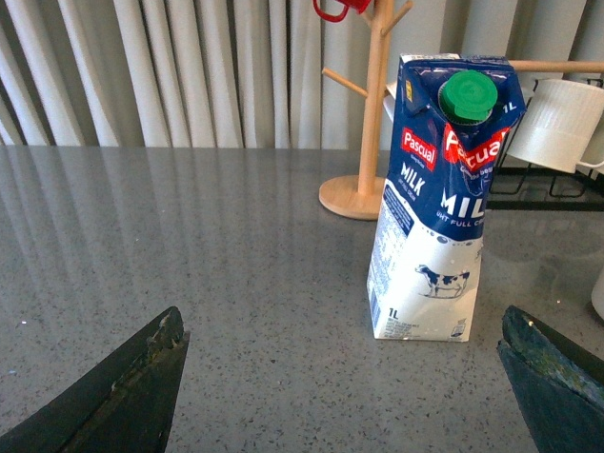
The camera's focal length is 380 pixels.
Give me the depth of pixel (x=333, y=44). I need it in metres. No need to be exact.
0.63 m
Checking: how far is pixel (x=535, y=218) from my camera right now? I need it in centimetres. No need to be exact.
49 cm
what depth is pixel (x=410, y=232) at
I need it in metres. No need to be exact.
0.25 m
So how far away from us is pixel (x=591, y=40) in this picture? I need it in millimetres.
618 mm
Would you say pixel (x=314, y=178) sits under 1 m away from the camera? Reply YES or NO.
YES
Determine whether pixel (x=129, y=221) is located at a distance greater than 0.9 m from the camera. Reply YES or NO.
NO
